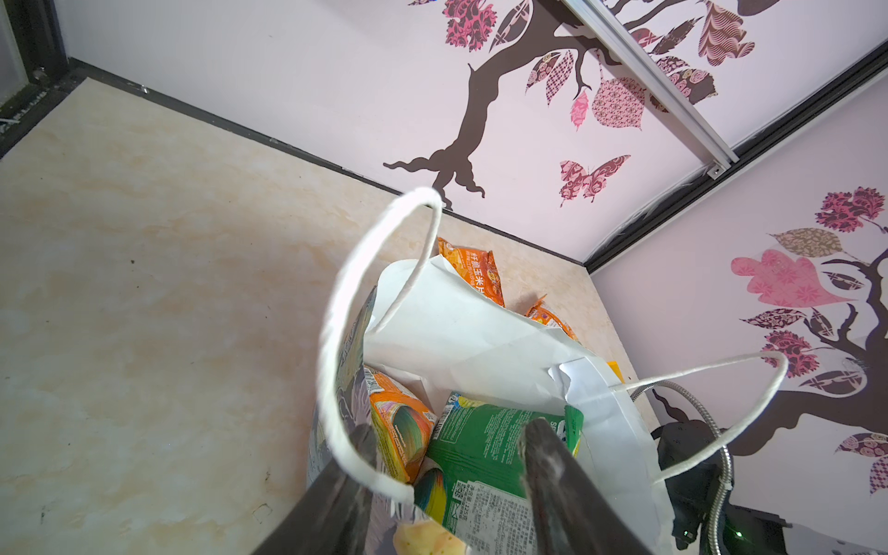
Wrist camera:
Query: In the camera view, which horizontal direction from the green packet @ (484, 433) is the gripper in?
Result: left
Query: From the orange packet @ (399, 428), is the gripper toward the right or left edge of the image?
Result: right
